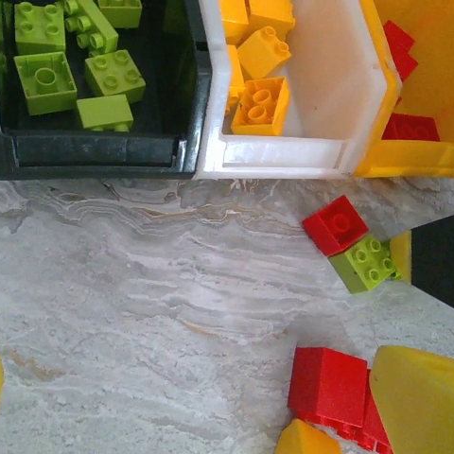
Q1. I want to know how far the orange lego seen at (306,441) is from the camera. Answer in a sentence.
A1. The camera is separated from the orange lego seen at (306,441) by 21.4 cm.

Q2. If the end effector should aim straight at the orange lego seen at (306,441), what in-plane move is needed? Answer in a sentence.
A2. For the TCP to aim directly at the orange lego seen at (306,441), the required in-plane correction is 7.1 cm to the right and 13.3 cm down.

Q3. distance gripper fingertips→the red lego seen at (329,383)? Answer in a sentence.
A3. The straight-line distance between the gripper tips and the red lego seen at (329,383) is 16.1 cm.

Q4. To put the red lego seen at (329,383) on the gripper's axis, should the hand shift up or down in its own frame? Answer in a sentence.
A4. In the gripper frame, the vertical direction toward the red lego seen at (329,383) is down.

